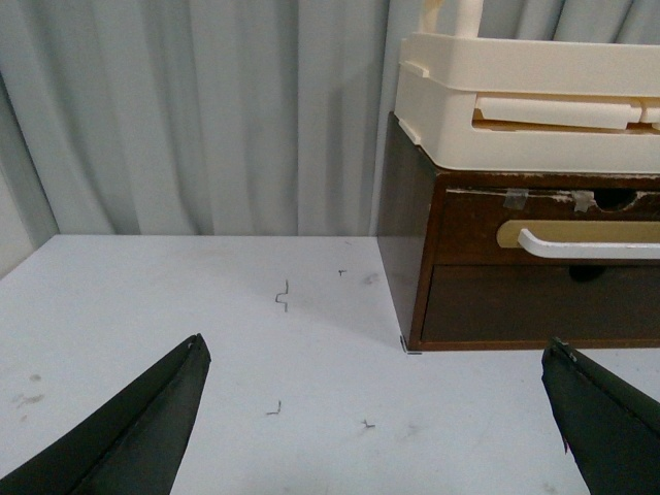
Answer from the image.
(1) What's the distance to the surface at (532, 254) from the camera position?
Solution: I'd say 36.7 cm.
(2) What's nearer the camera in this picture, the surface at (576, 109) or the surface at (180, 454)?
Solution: I'd say the surface at (180, 454).
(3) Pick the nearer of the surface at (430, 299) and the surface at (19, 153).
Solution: The closer one is the surface at (430, 299).
